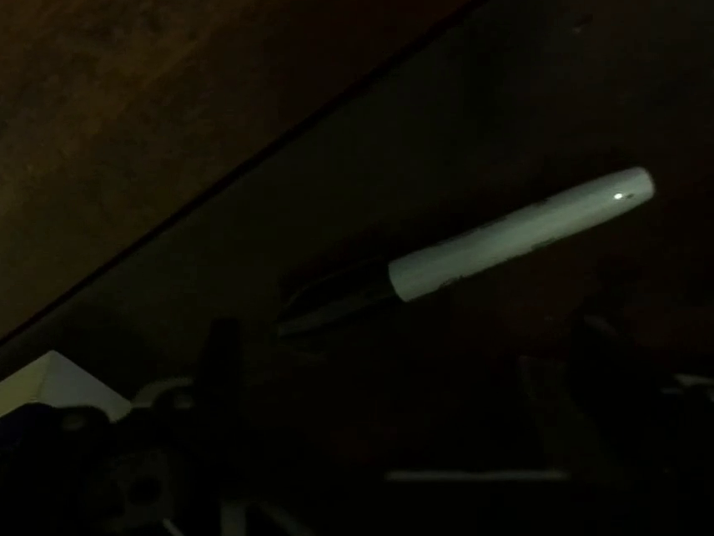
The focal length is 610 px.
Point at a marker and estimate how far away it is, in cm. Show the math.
Position in the image: (483, 250)
Endpoints: (275, 322), (654, 185)
Size in the image = √((654 - 275)² + (322 - 185)²) = 403 px
Actual size ≈ 13.8 cm
Depth = focal length × actual size / size in the image = 610 × 13.8 / 403 = 20.9 cm
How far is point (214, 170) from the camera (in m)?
0.213
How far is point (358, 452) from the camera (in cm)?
31.6
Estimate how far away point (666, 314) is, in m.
0.244
